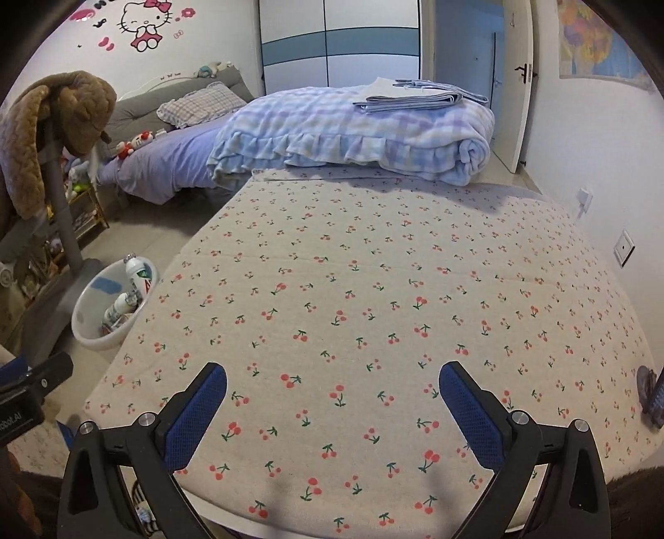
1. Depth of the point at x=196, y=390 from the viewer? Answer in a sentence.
The picture puts the point at x=196, y=390 at a depth of 81 millimeters.
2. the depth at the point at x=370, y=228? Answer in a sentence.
The point at x=370, y=228 is at a depth of 356 millimeters.
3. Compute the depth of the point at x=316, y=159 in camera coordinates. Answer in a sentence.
By my estimate, the point at x=316, y=159 is 469 millimeters from the camera.
